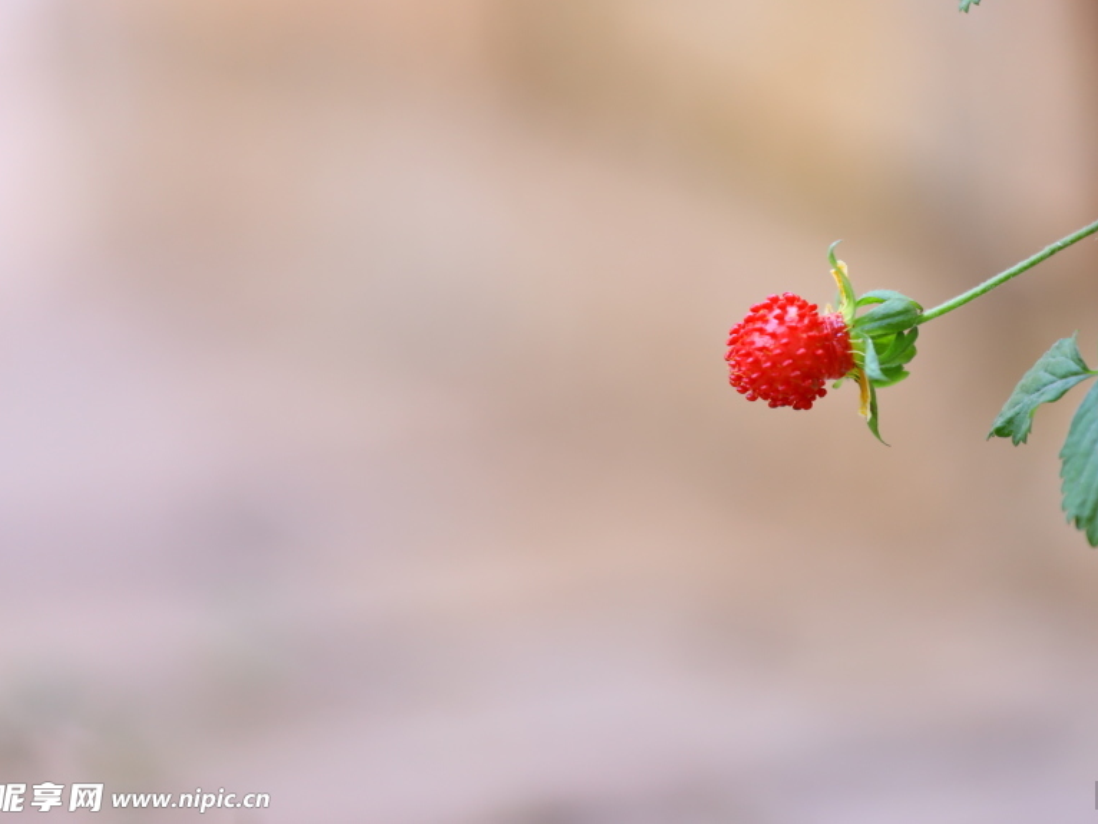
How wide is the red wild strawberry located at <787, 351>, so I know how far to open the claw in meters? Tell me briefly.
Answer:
Close to 0.013 m.
